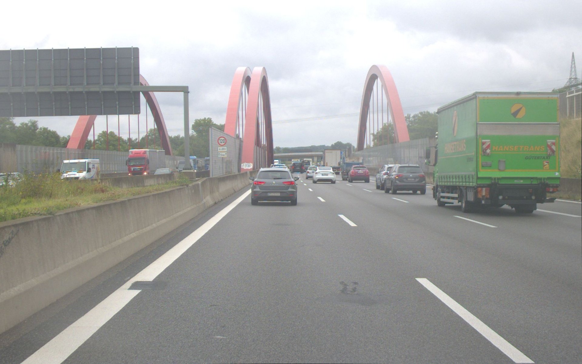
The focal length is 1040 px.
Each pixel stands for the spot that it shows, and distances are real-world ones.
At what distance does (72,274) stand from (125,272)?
2.68 metres

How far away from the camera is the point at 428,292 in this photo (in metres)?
12.6

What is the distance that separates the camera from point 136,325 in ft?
32.2

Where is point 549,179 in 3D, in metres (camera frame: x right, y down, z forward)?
(7.64, 0.03, 30.54)

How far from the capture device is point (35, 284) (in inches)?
415

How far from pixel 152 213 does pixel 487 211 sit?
16.0m

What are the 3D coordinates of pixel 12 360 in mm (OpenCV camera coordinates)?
(-2098, 1374, 7877)

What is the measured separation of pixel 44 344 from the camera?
29.2 ft

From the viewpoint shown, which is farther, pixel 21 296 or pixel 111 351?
pixel 21 296

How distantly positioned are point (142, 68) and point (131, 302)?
67.1 metres

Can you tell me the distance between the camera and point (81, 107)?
77.5m

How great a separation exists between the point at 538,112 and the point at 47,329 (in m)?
23.3

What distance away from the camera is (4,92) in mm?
77128

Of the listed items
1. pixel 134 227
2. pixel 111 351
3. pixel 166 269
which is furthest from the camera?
pixel 134 227

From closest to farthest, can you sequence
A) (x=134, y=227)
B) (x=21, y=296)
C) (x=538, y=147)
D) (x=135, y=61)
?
1. (x=21, y=296)
2. (x=134, y=227)
3. (x=538, y=147)
4. (x=135, y=61)

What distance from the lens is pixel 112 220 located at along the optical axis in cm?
1543

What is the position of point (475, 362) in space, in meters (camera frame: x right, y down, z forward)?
(1.47, 1.43, 8.18)

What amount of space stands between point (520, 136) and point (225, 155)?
1973 inches

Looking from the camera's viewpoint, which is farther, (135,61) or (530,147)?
(135,61)

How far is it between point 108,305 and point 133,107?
221 feet

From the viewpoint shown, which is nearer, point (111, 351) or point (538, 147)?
point (111, 351)

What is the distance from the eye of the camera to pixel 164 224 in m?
21.3

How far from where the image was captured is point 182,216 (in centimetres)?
2444
